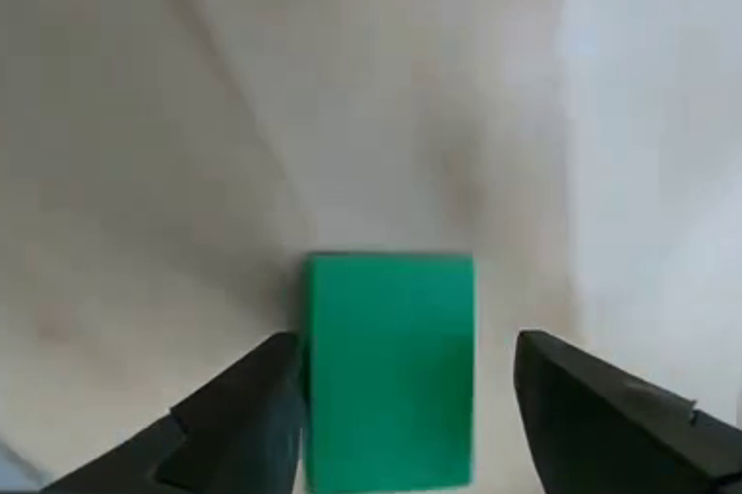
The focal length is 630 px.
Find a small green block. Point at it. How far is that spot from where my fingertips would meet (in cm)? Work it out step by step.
Where the fingertips would meet: pixel (424, 360), depth: about 10.9 cm
Small green block: pixel (390, 372), depth: about 11.2 cm
Forward = object depth - fingertip depth = 11.2 - 10.9 = 0.3 cm
Right of the fingertips: about -0.6 cm
Down from the fingertips: about 0.3 cm
Distance = sqrt(forward^2 + right^2 + down^2) = sqrt(0.3^2 + (-0.6)^2 + 0.3^2) = 0.7 cm
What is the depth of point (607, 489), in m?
0.076
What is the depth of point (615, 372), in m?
0.089
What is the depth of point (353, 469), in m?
0.113
